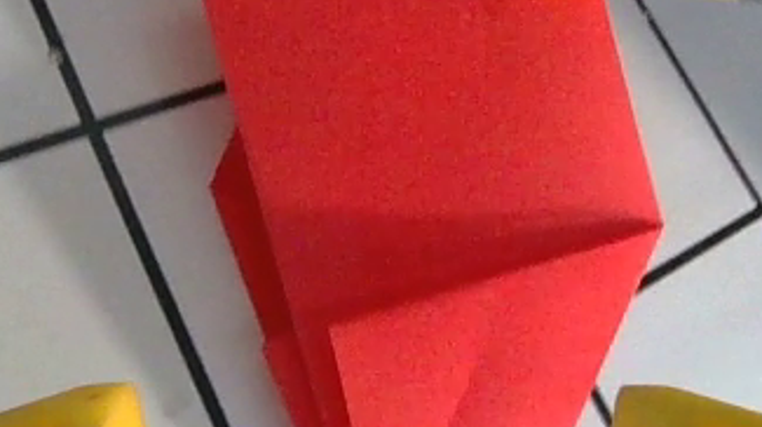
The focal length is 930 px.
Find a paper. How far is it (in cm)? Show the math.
Position in the image: (425, 134)
Edges: (255, 313), (658, 203)
Size in the image = sqrt((658 - 255)^2 + (313 - 203)^2) = 418 px
Physical size: about 10.4 cm
Distance from the camera = focal length * physical size / size in the image = 930 * 10.4 / 418 = 23.1 cm
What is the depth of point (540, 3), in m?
0.233
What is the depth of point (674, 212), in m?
0.299
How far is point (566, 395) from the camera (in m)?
0.224
